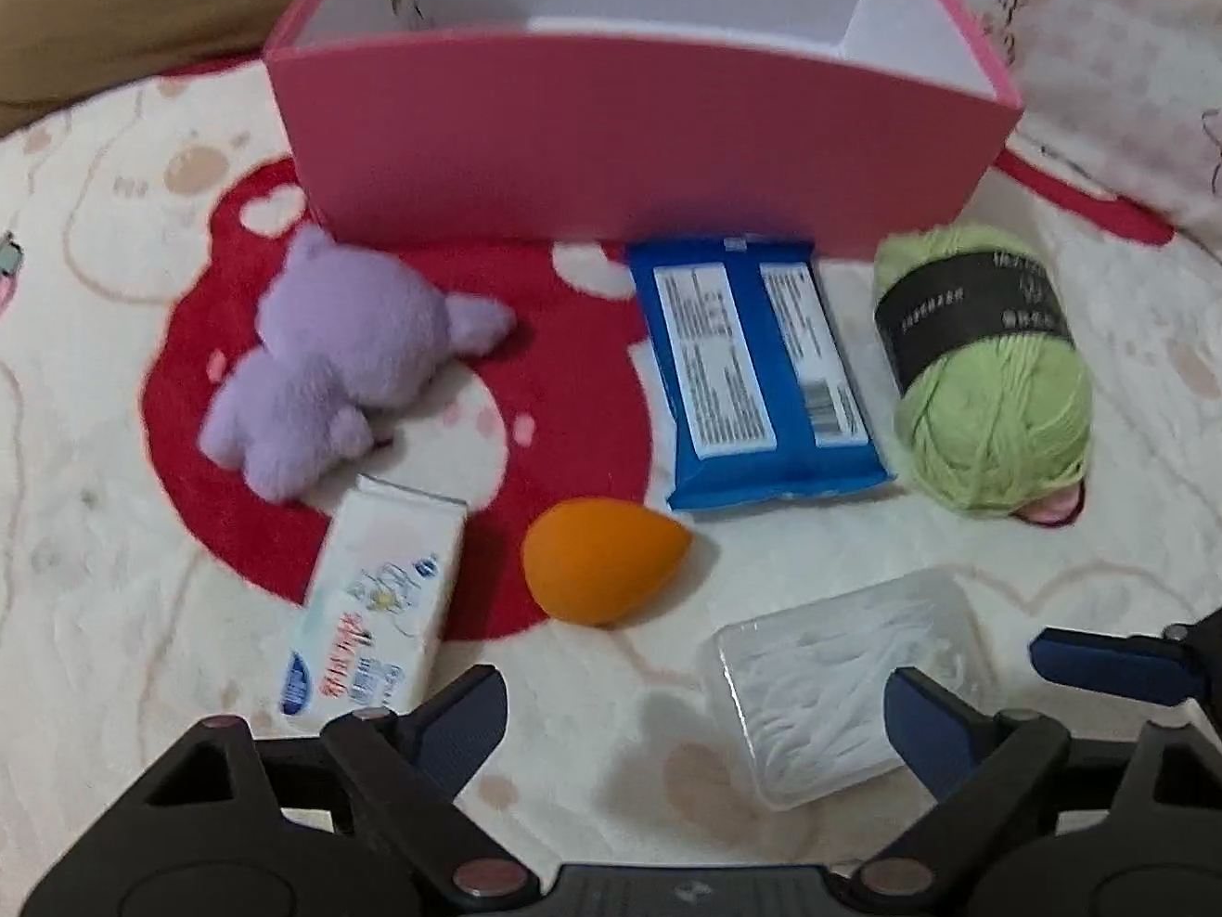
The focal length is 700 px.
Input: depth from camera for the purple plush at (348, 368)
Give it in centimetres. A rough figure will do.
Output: 21 centimetres
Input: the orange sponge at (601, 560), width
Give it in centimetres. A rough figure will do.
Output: 5 centimetres
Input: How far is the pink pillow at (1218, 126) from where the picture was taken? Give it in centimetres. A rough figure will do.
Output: 30 centimetres
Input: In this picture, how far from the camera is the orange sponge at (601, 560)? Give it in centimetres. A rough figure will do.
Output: 21 centimetres
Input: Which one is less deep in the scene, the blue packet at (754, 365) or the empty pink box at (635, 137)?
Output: the empty pink box
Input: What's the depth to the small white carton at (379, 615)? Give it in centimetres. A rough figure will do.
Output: 19 centimetres
